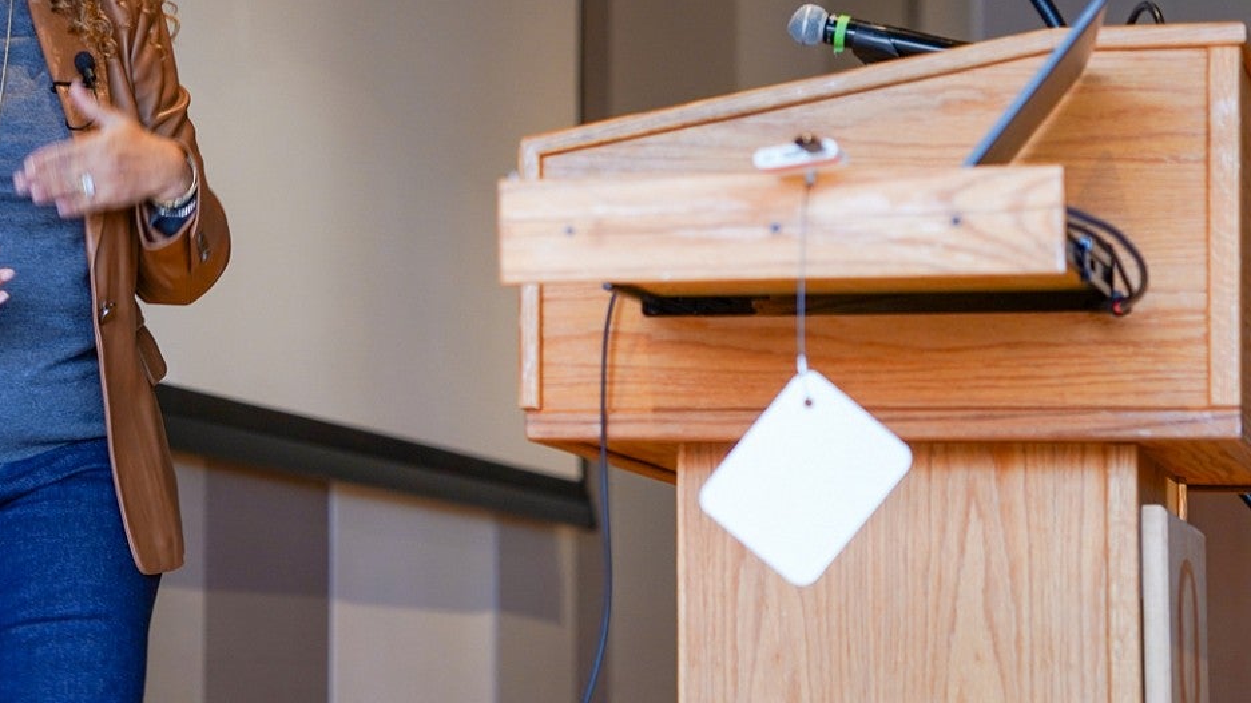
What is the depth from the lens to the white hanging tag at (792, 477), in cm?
523.3
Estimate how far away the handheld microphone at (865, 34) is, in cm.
583.7
